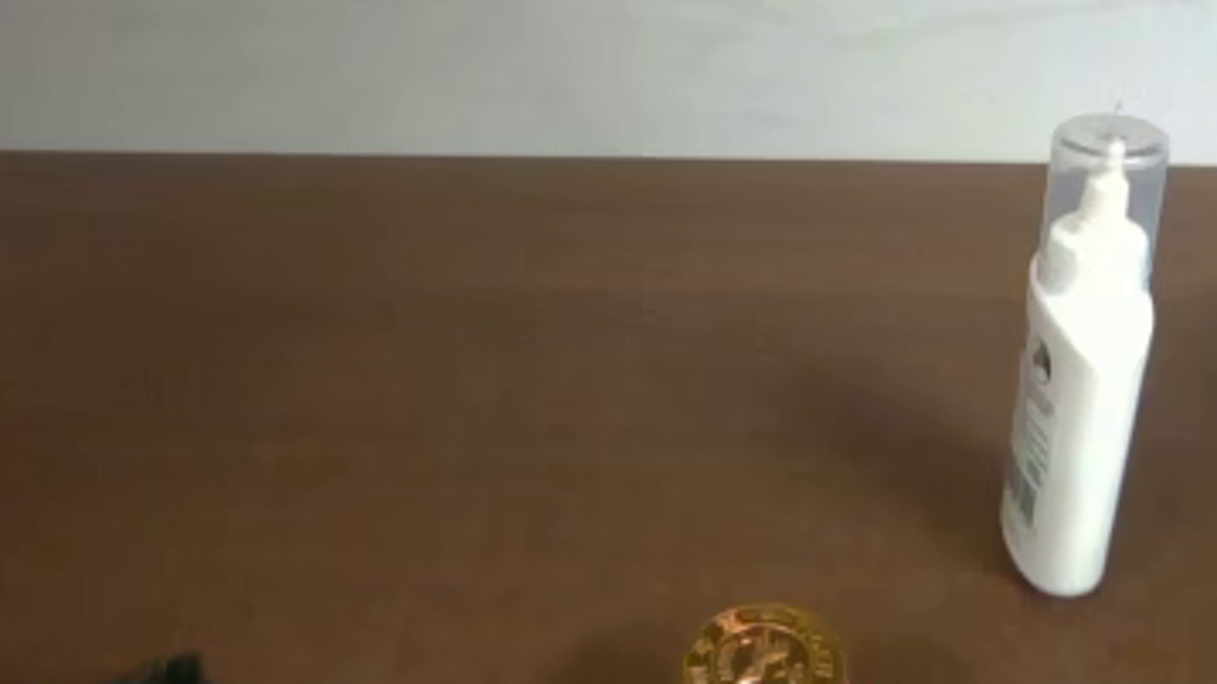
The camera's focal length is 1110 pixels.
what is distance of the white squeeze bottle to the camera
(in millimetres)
Around 296 mm.
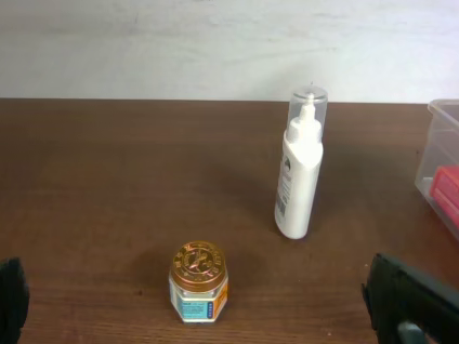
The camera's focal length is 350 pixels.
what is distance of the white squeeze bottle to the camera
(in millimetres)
Around 295 mm.
